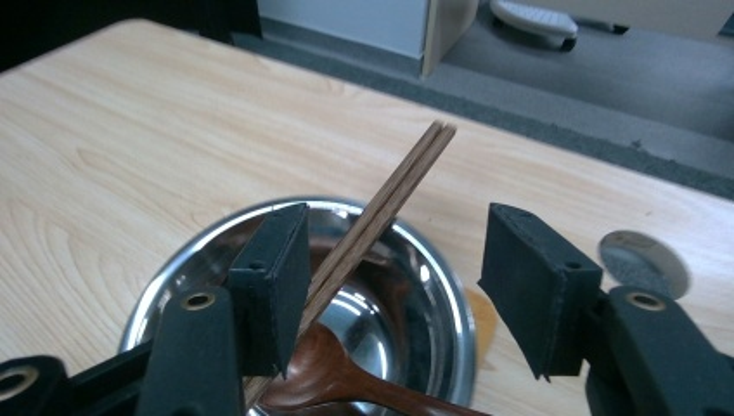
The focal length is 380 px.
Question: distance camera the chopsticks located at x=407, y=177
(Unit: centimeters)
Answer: 19.1

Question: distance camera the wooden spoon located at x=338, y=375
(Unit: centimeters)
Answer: 14.9

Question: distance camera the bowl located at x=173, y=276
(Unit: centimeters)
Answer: 16.1

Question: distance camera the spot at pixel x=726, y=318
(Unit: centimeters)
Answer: 20.2

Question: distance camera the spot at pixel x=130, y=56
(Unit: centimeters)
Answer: 38.1

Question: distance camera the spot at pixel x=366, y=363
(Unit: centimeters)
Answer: 18.2

